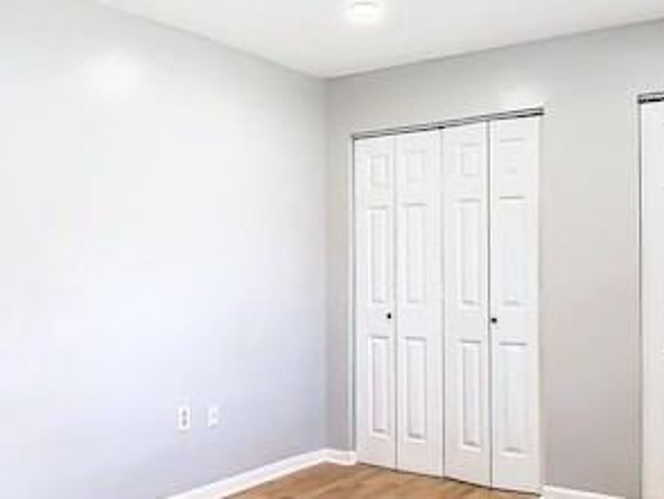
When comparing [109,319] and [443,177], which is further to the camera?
[443,177]

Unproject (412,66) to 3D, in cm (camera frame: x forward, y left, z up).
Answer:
(476, -49, 113)

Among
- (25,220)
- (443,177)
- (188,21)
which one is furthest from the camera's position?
(443,177)

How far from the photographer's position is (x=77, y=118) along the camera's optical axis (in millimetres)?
3535

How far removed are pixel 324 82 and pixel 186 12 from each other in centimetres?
151

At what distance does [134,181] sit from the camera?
3.80 m

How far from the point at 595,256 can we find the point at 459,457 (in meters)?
1.45

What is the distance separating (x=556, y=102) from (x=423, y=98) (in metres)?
0.83

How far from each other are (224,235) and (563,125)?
6.50 ft

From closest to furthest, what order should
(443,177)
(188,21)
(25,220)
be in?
(25,220) → (188,21) → (443,177)

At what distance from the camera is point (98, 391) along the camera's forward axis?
3567 millimetres

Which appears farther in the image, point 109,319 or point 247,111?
point 247,111

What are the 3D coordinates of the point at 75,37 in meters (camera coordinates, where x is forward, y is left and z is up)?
(3.53, 1.20, 0.99)

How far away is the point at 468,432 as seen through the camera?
4546mm

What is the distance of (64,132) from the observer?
11.4 ft

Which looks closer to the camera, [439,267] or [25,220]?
[25,220]

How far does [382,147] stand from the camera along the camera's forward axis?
4.94 metres

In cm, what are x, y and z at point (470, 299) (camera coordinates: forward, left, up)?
(456, -83, -30)

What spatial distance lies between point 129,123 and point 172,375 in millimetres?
1332

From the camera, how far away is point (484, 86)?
14.7ft

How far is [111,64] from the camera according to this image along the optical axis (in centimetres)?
371

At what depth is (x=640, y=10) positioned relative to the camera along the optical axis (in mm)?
3822

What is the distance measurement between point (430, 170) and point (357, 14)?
122 centimetres
